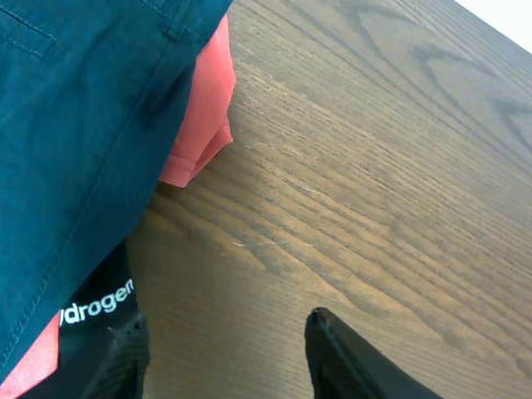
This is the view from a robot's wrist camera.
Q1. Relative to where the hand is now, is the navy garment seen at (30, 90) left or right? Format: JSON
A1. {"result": "left"}

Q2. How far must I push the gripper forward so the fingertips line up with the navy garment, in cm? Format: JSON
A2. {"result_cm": 11.3}

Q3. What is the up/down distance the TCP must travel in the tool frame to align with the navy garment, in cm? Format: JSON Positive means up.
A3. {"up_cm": 4.3}

